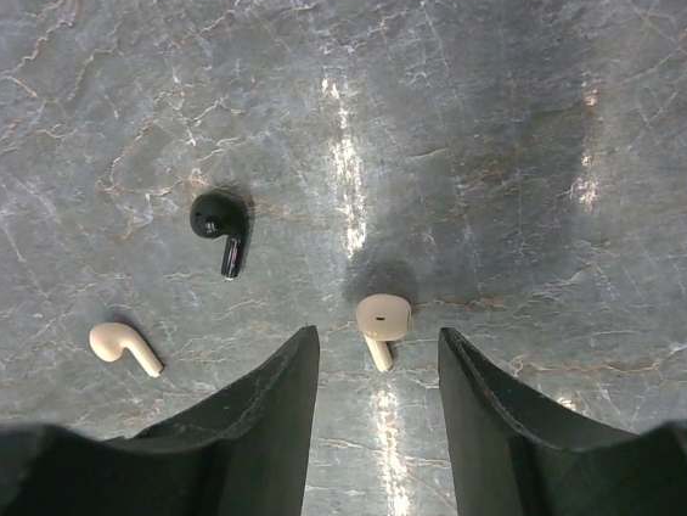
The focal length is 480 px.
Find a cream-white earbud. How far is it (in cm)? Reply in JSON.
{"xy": [110, 338], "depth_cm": 19.1}
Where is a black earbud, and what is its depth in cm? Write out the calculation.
Location: (218, 214)
Endpoints: (203, 195), (243, 254)
Size in pixels = sqrt((243 - 203)^2 + (254 - 195)^2) = 71 px
Physical size: about 2.4 cm
Depth = focal length * physical size / size in pixels = 480 * 2.4 / 71 = 16.2 cm
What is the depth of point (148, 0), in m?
0.14
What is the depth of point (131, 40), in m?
0.14
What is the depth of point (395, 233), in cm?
14.9
